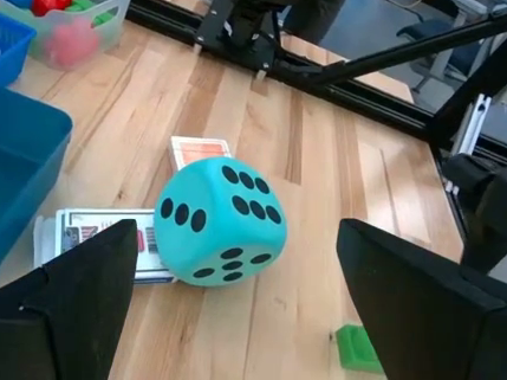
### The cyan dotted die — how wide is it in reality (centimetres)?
10.4 centimetres

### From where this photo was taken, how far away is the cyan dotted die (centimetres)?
27.1 centimetres

